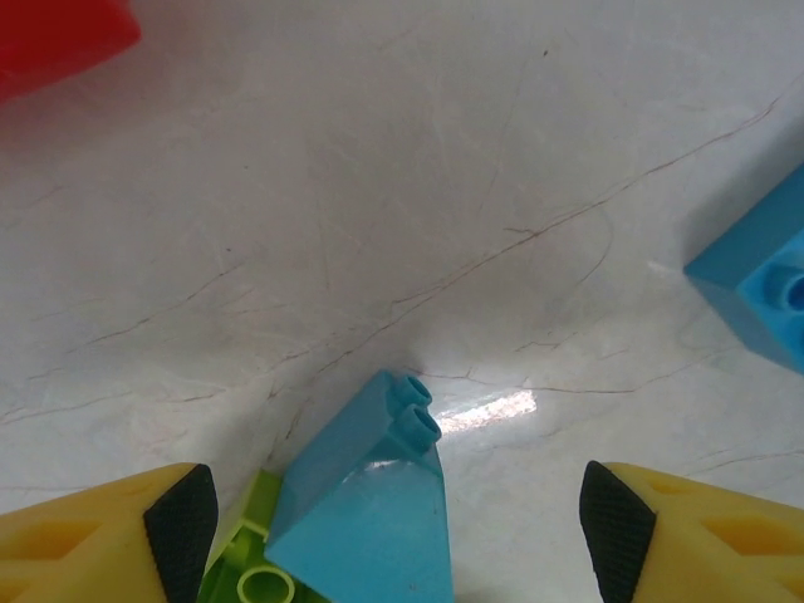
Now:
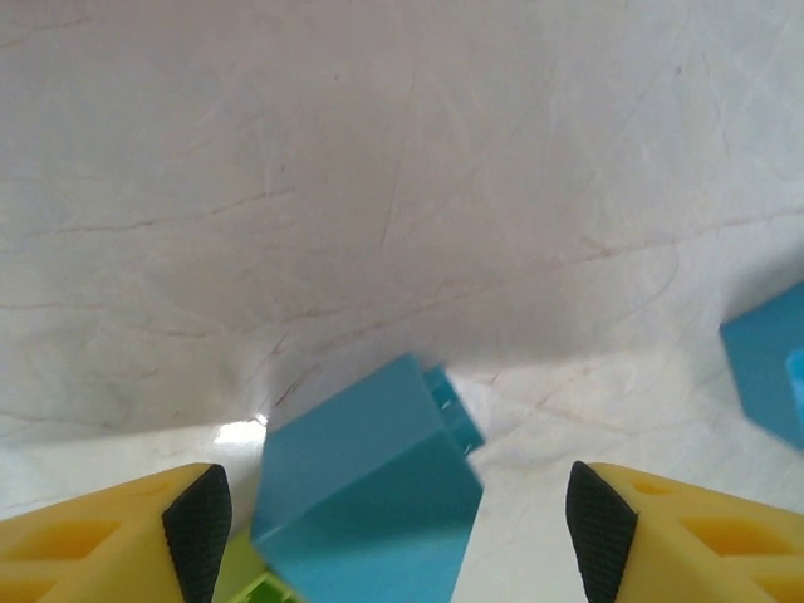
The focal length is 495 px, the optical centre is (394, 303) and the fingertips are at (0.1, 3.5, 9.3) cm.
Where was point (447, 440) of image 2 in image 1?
[398, 444]
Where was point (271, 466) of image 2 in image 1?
[286, 491]
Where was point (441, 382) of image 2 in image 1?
[407, 390]
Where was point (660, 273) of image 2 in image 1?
[597, 237]
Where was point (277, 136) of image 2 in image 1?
[216, 226]
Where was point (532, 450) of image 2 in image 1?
[530, 427]
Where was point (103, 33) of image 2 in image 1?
[71, 193]
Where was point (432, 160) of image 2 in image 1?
[346, 205]
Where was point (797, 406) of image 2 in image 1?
[770, 334]
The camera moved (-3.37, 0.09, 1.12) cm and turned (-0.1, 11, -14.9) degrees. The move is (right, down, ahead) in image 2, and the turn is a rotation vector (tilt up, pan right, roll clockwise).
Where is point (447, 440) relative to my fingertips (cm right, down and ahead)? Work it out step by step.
Same point in image 1: (398, 444)
Lens distortion: small
Without the rotation = (398, 444) rotated by (0.1, -11, 14.9) degrees = (265, 430)
Shift in x = 265 - 447 = -182 px
Pixels from centre = 265 - 394 = -129 px
Depth = (focal length × move right - pixels from centre × move ahead) / shift = (495 × (-3.37) - (-129) × 1.12) / (-182) = (-1668.15 - (-144.48)) / (-182) = -1523.67 / (-182) = 8.4 cm
Right of the camera = (x - centre x) × depth / focal length = (447 - 394) × 8.4 / 495 = 0.9 cm
Down from the camera = (y - centre y) × depth / focal length = (440 - 303) × 8.4 / 495 = 2.3 cm
Offset = (right, down, depth) - fingertips = (0.9, 2.3, 8.4) - (0.1, 3.5, 9.3) = (0.8, -1.2, -0.9) cm
Would the fingertips close on that exact spot? maybe
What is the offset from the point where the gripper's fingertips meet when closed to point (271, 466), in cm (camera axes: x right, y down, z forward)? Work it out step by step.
Same point in image 1: (286, 491)
Lens distortion: small
Without the rotation = (286, 491) rotated by (0.1, -11, 14.9) degrees = (132, 454)
Shift in x = 132 - 271 = -139 px
Pixels from centre = 132 - 394 = -262 px
Depth = (focal length × move right - pixels from centre × move ahead) / shift = (495 × (-3.37) - (-262) × 1.12) / (-139) = (-1668.15 - (-293.44)) / (-139) = -1374.71 / (-139) = 9.9 cm
Right of the camera = (x - centre x) × depth / focal length = (271 - 394) × 9.9 / 495 = -2.5 cm
Down from the camera = (y - centre y) × depth / focal length = (466 - 303) × 9.9 / 495 = 3.3 cm
Offset = (right, down, depth) - fingertips = (-2.5, 3.3, 9.9) - (0.1, 3.5, 9.3) = (-2.6, -0.2, 0.6) cm
Would the fingertips close on that exact spot? maybe
